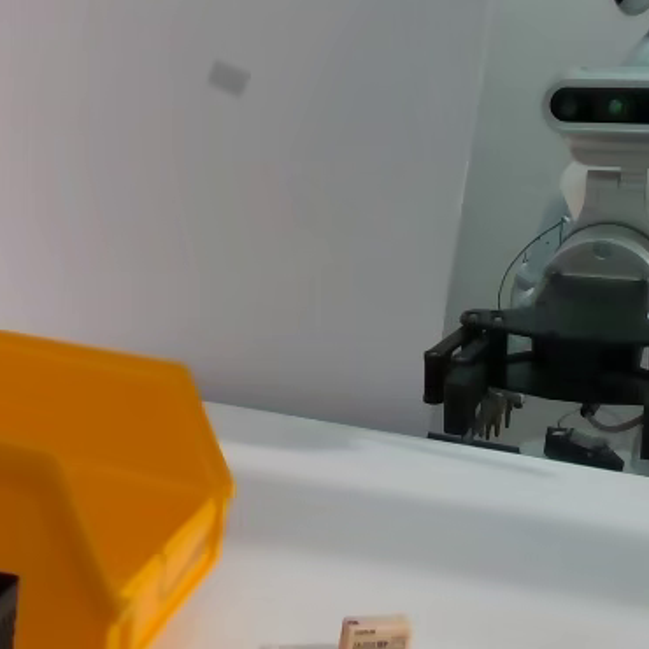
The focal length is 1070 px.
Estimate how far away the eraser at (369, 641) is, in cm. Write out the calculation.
Actual span ≈ 3.4 cm
Opposite edges: (341, 641), (409, 641)
Apparent span = 409 - 341 = 68 px
Depth = focal length × actual span / apparent span = 1070 × 3.4 / 68 = 53.5 cm
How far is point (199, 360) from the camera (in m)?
0.903
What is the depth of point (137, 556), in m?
0.547
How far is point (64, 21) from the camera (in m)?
0.856
